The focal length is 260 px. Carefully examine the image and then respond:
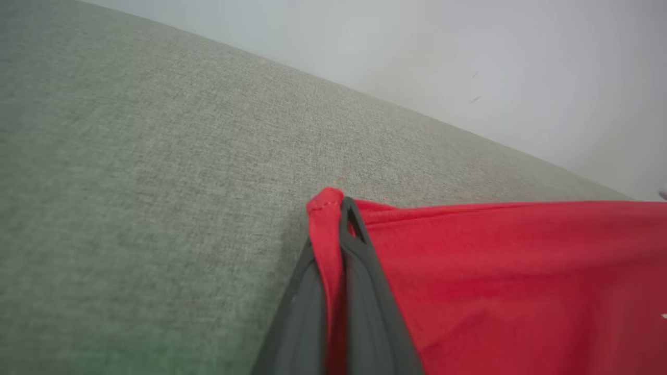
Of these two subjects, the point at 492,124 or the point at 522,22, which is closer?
the point at 522,22

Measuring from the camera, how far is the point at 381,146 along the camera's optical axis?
0.577 feet

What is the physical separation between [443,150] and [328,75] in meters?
0.244

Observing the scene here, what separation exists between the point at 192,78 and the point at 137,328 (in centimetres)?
13.8

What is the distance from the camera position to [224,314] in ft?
0.253

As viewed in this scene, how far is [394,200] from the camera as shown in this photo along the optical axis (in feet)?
0.461

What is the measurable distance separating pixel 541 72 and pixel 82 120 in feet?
1.818

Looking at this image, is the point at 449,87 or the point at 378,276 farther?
the point at 449,87

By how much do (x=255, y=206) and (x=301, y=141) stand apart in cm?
5.4

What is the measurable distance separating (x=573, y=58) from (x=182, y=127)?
548mm

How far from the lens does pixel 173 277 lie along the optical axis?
7.8cm

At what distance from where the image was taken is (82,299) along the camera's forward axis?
6.7 centimetres

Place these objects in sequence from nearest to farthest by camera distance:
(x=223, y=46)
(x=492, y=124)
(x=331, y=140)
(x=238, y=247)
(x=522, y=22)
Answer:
(x=238, y=247) → (x=331, y=140) → (x=223, y=46) → (x=522, y=22) → (x=492, y=124)

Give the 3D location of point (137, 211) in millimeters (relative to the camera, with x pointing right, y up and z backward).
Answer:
(-67, -10, -87)

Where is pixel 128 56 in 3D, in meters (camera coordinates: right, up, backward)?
(-0.122, 0.076, -0.149)

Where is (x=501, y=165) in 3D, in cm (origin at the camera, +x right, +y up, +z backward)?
(16.3, 1.6, -23.8)

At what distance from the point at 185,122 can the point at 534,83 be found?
20.30 inches

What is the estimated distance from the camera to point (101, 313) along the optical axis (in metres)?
0.066

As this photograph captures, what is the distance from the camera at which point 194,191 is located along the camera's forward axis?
0.328ft

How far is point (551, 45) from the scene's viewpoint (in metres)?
0.362

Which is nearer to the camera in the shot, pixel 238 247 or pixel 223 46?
pixel 238 247

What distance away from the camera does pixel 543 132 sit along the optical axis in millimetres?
479

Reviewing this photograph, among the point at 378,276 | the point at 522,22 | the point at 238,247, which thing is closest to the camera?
the point at 378,276
